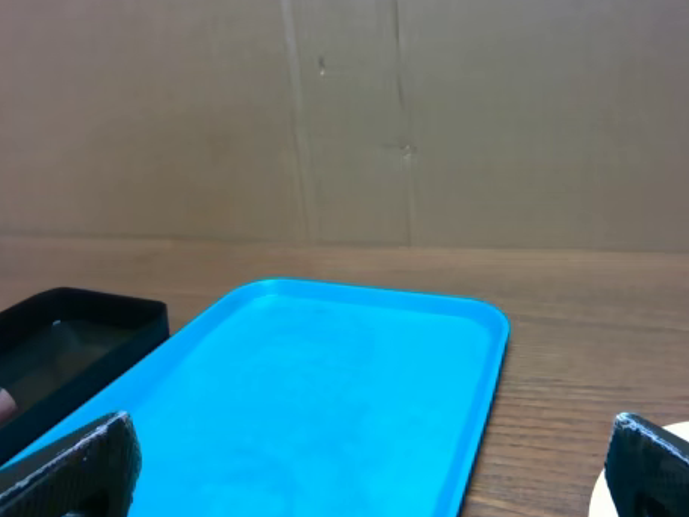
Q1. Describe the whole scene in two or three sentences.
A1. An empty blue tray with rounded corners lies on a brown wooden surface, with a black open container to its left and part of a white object at the right edge. A plain brownish wall with vertical creases stands behind them. Two dark gripper fingers with worn edges reach in from the lower corners.

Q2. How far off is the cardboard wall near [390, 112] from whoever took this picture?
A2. About 59.4 cm.

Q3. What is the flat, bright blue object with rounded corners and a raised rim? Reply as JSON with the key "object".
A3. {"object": "tray"}

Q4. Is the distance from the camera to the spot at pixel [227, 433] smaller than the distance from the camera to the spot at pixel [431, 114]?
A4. Yes.

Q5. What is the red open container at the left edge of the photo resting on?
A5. The container is black, not red; it's on the wooden surface.

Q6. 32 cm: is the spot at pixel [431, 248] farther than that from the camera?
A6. Yes.

